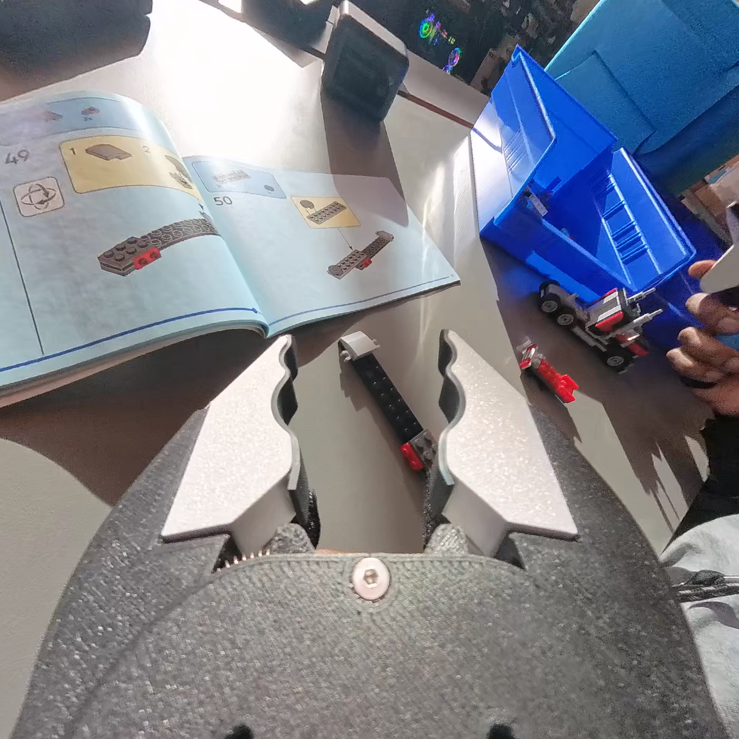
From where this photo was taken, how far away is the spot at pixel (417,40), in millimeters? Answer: 2654 millimeters.
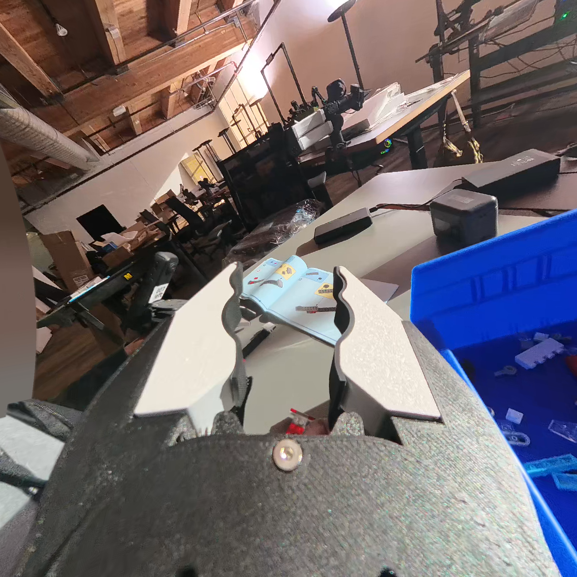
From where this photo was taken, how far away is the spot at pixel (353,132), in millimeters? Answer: 1373 millimeters.
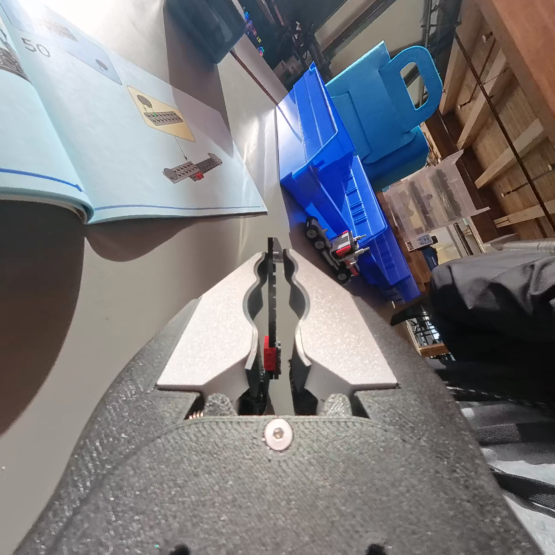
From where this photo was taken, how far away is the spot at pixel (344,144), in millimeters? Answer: 568 millimeters.
